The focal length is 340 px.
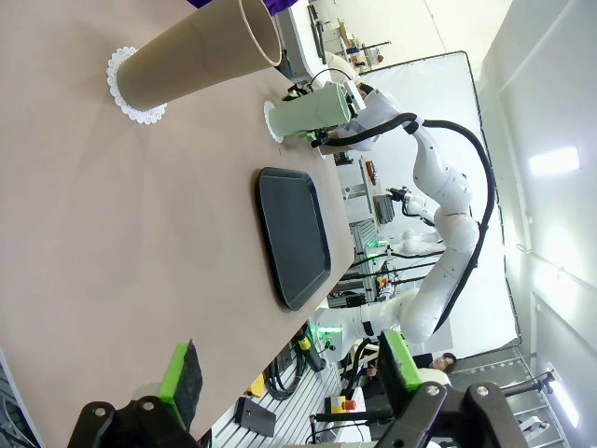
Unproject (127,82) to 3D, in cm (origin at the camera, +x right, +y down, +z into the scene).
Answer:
(-16.5, -14.9, 28.8)

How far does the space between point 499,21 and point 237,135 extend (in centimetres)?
440.9

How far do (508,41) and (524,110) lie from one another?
0.83 m

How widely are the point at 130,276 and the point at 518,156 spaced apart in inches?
161.31

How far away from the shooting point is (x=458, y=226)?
0.81 metres

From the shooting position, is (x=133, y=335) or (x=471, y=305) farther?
(x=471, y=305)

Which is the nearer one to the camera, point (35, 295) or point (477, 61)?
point (35, 295)

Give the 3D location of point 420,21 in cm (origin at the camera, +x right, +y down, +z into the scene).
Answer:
(158.7, -262.2, 344.4)

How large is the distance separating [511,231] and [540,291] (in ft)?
2.55

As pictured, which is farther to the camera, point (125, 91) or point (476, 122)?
point (476, 122)

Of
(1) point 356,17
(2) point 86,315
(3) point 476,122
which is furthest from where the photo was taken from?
(1) point 356,17

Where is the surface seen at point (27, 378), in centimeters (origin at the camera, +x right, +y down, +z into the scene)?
(-17.9, 9.9, 16.2)

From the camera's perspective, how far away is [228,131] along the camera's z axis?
516mm

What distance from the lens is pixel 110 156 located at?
279 millimetres

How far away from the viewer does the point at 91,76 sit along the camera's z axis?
0.26 metres

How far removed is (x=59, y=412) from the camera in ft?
0.58

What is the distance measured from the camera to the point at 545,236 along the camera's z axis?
286.4cm

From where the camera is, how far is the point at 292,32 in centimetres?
124.5

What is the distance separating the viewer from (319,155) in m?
1.08

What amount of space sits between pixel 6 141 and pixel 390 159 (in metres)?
2.96

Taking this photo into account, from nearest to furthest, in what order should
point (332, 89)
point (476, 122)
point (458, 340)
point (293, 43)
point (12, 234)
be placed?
point (12, 234) → point (332, 89) → point (293, 43) → point (476, 122) → point (458, 340)

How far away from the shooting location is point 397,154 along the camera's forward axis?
284.8 centimetres

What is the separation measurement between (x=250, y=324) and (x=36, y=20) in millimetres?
452
